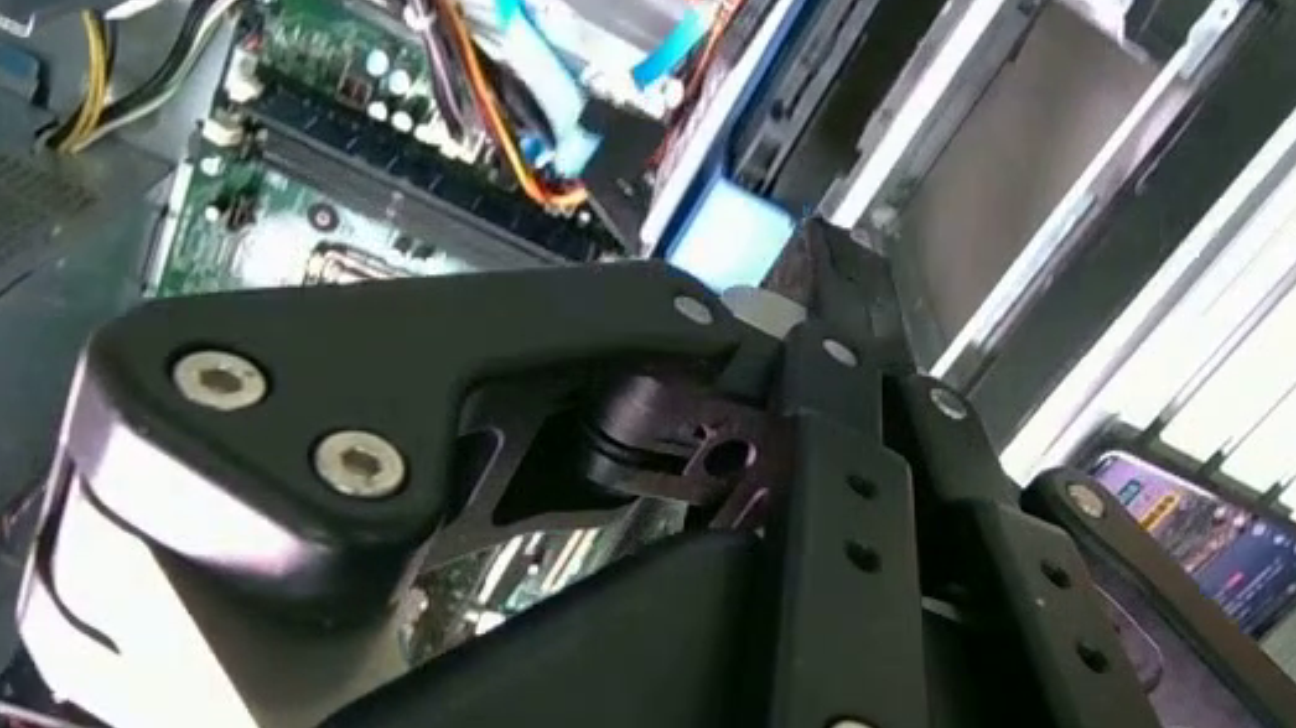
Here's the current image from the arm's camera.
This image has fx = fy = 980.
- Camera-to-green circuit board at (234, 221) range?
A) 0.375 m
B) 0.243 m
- A) 0.375 m
